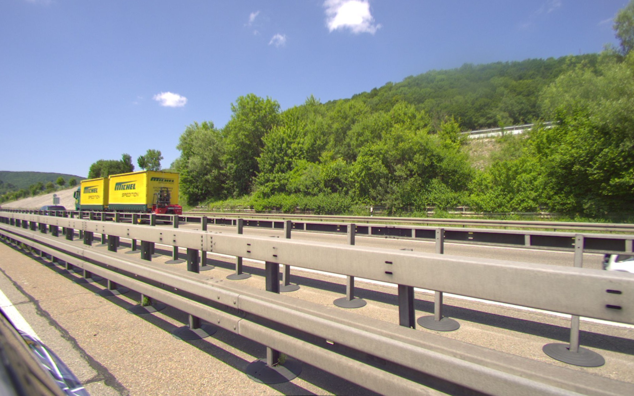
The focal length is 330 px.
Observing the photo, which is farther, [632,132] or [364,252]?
[632,132]

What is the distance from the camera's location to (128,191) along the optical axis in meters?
26.8

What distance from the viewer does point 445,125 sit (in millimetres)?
33813

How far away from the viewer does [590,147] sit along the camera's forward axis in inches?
644

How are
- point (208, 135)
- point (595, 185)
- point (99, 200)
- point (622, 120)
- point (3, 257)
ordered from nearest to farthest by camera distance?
point (3, 257), point (622, 120), point (595, 185), point (99, 200), point (208, 135)

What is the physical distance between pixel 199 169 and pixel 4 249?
2862 cm

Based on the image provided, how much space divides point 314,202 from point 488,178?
530 inches

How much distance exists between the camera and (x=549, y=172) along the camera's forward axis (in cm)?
1881

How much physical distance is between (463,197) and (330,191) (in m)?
10.8

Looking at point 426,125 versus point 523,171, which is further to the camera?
point 426,125

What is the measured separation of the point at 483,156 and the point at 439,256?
75.1ft

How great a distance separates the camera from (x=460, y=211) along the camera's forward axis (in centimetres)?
2179

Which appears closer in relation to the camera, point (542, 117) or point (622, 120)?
point (622, 120)

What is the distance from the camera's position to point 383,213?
24.6 meters

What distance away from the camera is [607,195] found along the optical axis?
17362 mm

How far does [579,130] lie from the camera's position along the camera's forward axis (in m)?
18.4

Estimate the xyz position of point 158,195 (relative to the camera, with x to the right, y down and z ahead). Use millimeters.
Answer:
(-10915, -83, 23464)

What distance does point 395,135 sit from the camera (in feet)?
79.7

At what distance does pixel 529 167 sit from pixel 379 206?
32.0 feet

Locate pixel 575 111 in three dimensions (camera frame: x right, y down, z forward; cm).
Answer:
(1624, -514, 2034)

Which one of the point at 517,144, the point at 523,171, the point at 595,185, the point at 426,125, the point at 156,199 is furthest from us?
the point at 426,125

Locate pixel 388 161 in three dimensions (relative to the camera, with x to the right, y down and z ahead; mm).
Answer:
(5644, -2546, 24246)

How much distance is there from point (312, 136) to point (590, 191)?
22.3m
